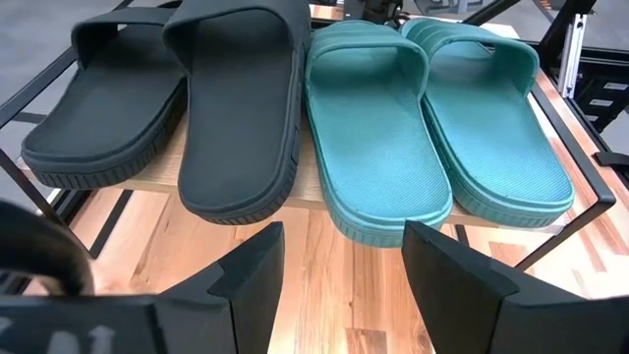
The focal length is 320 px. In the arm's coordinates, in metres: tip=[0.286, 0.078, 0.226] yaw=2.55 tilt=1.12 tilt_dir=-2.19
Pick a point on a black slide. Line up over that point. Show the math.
Black slide: pixel (108, 127)
Going straight down, the gripper lands at: (332, 301)
Offset right in the picture ≈ -0.143 m
Offset up in the picture ≈ 0.104 m
Picture right, in the arm's axes = (cos(yaw), sin(yaw)) = (cos(2.55), sin(2.55)) = (-0.830, 0.558)
Picture up, in the arm's axes = (-sin(yaw), cos(yaw)) = (-0.558, -0.830)
Move = offset right * picture right + offset up * picture up = -0.143 * (-0.830, 0.558) + 0.104 * (-0.558, -0.830) = (0.061, -0.166) m
New position = tip + move = (0.286, 0.078) + (0.061, -0.166) = (0.347, -0.088) m
Length of the move = sqrt(0.061^2 + (-0.166)^2) = 0.177 m
Lined up to begin with (within 0.02 m)? 0.177 >= 0.02, so no
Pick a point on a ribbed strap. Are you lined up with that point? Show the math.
Ribbed strap: pixel (433, 33)
Going straight down, the gripper lands at: (332, 301)
Offset right in the picture ≈ 0.089 m
Offset up in the picture ≈ 0.215 m
Picture right, in the arm's axes = (cos(yaw), sin(yaw)) = (cos(2.55), sin(2.55)) = (-0.830, 0.558)
Picture up, in the arm's axes = (-sin(yaw), cos(yaw)) = (-0.558, -0.830)
Move = offset right * picture right + offset up * picture up = 0.089 * (-0.830, 0.558) + 0.215 * (-0.558, -0.830) = (-0.194, -0.129) m
New position = tip + move = (0.286, 0.078) + (-0.194, -0.129) = (0.092, -0.051) m
Length of the move = sqrt((-0.194)^2 + (-0.129)^2) = 0.233 m
Lined up (within 0.02 m)? 0.233 >= 0.02, so no
